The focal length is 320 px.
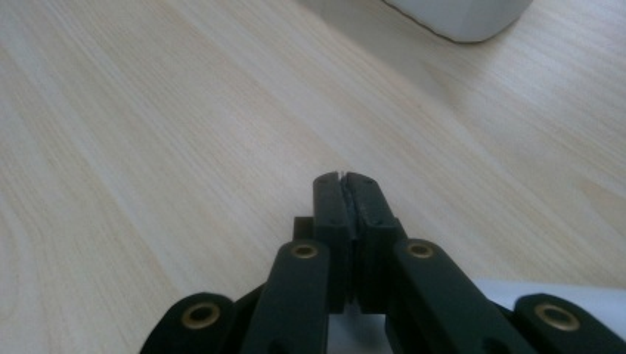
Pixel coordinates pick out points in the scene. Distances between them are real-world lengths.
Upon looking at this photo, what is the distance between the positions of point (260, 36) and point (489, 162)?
0.421ft

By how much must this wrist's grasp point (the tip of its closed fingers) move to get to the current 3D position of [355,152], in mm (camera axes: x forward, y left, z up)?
(26, -10, 17)

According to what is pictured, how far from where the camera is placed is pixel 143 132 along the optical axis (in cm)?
14.3

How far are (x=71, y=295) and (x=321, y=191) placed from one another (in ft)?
0.32

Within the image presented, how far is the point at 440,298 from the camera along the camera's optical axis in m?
0.06

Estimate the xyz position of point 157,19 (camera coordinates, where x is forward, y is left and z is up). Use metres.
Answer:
(0.175, 0.085, 0.086)

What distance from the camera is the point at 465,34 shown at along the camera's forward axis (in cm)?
15.9

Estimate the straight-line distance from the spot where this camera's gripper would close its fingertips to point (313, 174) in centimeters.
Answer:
2.4

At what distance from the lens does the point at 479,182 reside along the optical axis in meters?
0.13

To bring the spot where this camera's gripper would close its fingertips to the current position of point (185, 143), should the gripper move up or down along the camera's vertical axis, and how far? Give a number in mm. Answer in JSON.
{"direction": "up", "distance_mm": 21}

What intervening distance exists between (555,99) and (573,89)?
1.2cm

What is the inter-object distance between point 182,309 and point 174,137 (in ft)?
0.33

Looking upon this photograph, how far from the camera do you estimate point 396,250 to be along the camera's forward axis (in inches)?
2.76

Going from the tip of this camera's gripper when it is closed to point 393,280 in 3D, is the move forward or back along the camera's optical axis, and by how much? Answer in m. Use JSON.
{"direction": "back", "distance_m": 0.042}

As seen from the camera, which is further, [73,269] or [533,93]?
[533,93]

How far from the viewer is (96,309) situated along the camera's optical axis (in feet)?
0.36

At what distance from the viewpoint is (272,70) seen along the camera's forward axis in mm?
159

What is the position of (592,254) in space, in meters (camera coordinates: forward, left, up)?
(0.120, -0.105, -0.029)

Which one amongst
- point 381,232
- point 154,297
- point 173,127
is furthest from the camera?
point 173,127

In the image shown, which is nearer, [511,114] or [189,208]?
[189,208]

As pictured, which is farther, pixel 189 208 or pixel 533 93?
pixel 533 93

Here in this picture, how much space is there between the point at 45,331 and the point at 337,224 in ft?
0.36

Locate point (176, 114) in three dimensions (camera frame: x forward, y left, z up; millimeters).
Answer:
(147, 62, 29)

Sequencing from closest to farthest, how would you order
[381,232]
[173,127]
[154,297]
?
[381,232] → [154,297] → [173,127]

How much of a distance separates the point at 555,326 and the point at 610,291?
92 mm

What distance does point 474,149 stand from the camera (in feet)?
0.46

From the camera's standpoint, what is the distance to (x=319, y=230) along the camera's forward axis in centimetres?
7.6
